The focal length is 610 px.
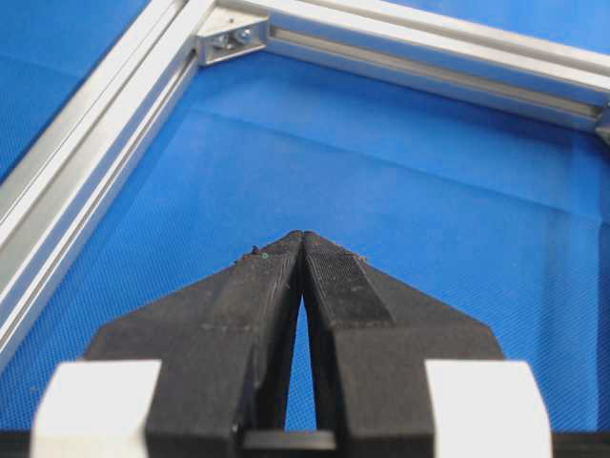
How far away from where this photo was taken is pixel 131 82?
0.272 m

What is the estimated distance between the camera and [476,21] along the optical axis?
1.200 feet

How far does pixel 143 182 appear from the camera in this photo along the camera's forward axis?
269 millimetres

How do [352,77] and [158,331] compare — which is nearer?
[158,331]

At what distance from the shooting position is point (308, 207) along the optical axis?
0.879ft

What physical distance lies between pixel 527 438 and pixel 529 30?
13.95 inches

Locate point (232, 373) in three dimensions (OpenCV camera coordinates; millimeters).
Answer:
(-7, 17, 68)

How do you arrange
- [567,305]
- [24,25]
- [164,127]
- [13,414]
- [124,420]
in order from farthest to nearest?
1. [24,25]
2. [164,127]
3. [567,305]
4. [13,414]
5. [124,420]

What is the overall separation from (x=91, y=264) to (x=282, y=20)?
0.162m

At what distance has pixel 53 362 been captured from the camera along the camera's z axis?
215 mm

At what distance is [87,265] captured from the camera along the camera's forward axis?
24.1 centimetres

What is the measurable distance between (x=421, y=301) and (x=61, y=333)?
0.562 feet

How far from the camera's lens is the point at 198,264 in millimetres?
245

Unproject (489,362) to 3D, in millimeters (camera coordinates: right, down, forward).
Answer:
(22, 16, 69)

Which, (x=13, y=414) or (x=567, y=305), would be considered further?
(x=567, y=305)

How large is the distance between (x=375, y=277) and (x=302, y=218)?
0.159m

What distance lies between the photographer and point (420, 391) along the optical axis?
6.5 centimetres

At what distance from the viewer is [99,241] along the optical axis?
24.8 cm

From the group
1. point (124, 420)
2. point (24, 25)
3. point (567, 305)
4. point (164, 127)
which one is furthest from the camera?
point (24, 25)

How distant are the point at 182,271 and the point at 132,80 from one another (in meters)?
0.094

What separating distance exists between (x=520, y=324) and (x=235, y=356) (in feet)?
0.647

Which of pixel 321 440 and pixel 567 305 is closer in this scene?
pixel 321 440

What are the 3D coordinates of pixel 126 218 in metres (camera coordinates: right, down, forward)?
(-0.071, -0.003, 0.257)
